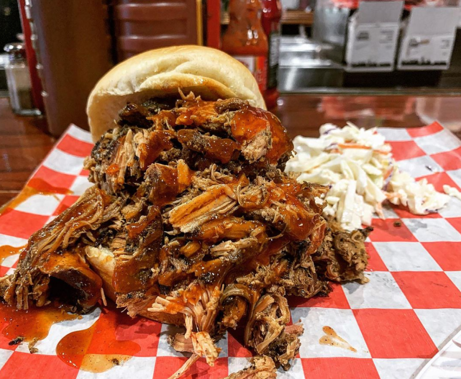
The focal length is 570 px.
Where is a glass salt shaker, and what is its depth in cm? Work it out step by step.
Position in the image: (18, 80)
Endpoints: (13, 43), (25, 115)
Size in the image = sqrt((25 - 13)^2 + (115 - 43)^2) = 73 px
True size ≈ 7.7 cm
Distance = focal length * true size / size in the image = 570 * 7.7 / 73 = 60.1 cm
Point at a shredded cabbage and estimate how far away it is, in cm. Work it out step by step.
Position in the image: (359, 175)
Endpoints: (294, 145), (438, 208)
Size in the image = sqrt((438 - 294)^2 + (208 - 145)^2) = 157 px
True size ≈ 12.5 cm
Distance = focal length * true size / size in the image = 570 * 12.5 / 157 = 45.4 cm
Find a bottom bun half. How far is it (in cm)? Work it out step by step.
Position in the image: (106, 275)
Endpoints: (85, 251), (183, 325)
Size in the image = sqrt((183 - 85)^2 + (325 - 251)^2) = 123 px
True size ≈ 7.0 cm
Distance = focal length * true size / size in the image = 570 * 7.0 / 123 = 32.4 cm
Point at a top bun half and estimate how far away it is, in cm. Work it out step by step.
Position in the image: (168, 81)
Endpoints: (89, 95), (248, 69)
Size in the image = sqrt((248 - 89)^2 + (95 - 69)^2) = 161 px
True size ≈ 10.2 cm
Distance = focal length * true size / size in the image = 570 * 10.2 / 161 = 36.1 cm
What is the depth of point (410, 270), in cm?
36.3
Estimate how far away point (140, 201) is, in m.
0.33
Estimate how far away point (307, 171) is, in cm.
45.8
